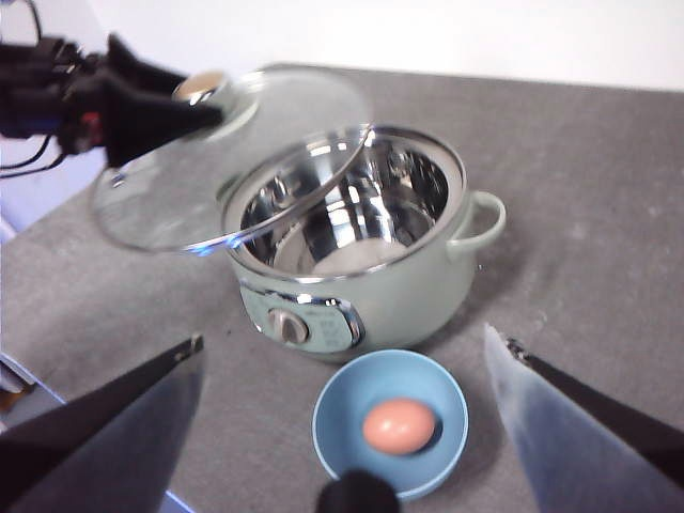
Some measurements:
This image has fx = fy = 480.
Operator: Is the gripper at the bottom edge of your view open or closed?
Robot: The gripper is open, with its two fingers spread apart.
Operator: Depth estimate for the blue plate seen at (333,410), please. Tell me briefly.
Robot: Looks like 402 mm.
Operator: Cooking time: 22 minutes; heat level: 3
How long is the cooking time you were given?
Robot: The cooking time is 22 minutes.
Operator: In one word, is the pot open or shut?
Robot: Open
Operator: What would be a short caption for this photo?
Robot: Robot cooking setup with pot and egg
